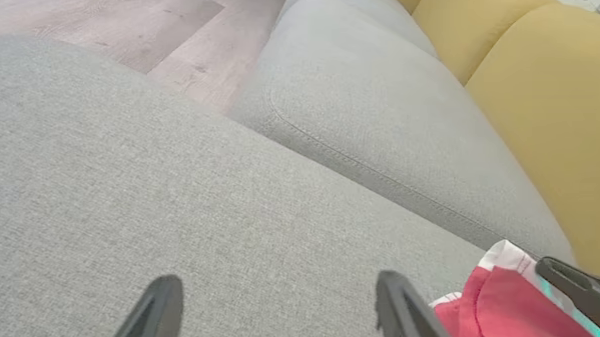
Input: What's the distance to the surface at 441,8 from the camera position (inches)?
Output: 91.2 inches
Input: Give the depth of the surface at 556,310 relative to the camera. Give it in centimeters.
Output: 27.2 centimeters
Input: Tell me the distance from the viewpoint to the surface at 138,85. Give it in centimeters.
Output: 43.6 centimeters
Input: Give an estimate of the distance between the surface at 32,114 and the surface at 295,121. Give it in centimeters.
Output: 37.0 centimeters
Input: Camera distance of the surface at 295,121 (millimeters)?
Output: 644 millimeters
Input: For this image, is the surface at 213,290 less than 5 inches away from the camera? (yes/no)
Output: no
